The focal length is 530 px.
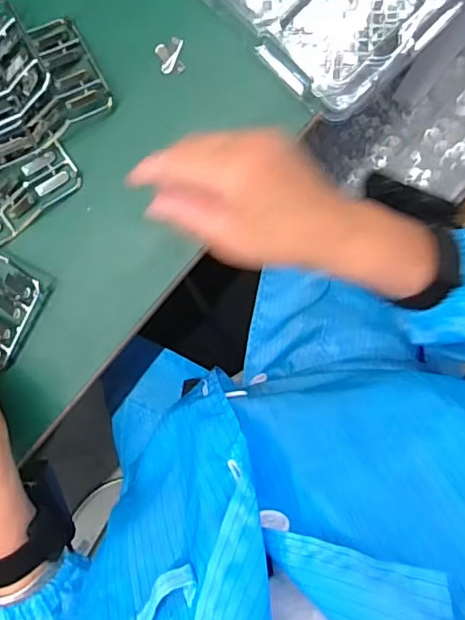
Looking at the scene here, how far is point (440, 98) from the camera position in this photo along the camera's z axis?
0.84 metres

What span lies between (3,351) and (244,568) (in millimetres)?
298

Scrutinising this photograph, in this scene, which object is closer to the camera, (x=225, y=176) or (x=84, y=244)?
(x=225, y=176)

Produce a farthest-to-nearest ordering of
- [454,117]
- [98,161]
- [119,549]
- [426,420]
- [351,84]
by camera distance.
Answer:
1. [454,117]
2. [98,161]
3. [351,84]
4. [119,549]
5. [426,420]

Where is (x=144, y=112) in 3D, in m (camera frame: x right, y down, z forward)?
(-0.072, -0.163, 0.421)

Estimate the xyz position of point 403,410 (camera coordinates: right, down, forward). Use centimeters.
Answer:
(9.3, 5.4, 30.4)

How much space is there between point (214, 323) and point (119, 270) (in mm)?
287

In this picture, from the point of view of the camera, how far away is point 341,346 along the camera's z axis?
0.55 metres

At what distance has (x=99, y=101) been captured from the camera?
0.41m

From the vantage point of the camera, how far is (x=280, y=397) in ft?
1.17

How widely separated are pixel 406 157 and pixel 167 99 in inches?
21.74

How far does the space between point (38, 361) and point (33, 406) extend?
3.8 centimetres

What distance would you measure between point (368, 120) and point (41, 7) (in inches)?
22.51

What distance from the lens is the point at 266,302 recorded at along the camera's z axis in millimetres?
614

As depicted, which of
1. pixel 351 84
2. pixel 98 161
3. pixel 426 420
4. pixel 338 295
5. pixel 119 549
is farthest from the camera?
pixel 338 295

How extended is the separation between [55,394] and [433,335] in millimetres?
307

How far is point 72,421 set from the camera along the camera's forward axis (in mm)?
1060

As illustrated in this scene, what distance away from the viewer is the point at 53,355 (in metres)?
0.46

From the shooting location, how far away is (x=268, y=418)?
1.114ft

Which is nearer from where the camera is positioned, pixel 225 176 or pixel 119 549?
pixel 225 176

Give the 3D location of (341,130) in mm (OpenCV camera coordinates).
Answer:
(176, -292, 845)

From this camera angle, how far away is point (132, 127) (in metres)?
0.42

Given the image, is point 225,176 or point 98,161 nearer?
point 225,176
